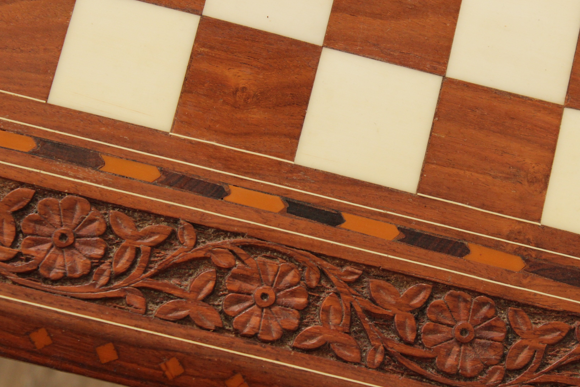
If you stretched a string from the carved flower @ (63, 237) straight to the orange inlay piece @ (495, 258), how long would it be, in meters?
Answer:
Roughly 0.134 meters.
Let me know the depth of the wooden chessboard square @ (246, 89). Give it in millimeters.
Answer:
About 172 millimeters.
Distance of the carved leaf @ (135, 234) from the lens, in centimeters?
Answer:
16.5 centimeters.
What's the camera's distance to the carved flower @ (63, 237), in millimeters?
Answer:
Close to 164 millimeters.
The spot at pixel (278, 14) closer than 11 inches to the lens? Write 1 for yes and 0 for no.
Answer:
1
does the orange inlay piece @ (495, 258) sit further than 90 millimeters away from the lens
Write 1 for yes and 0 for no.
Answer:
1
